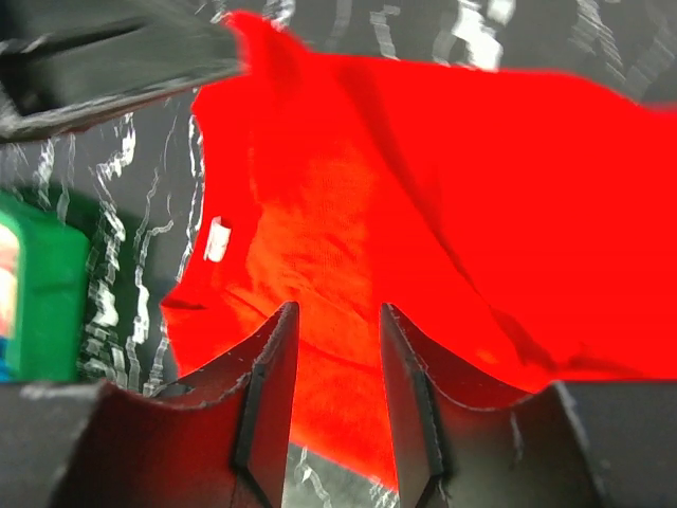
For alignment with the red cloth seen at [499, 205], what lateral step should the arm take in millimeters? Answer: 76 to the right
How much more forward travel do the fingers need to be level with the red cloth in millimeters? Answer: 63
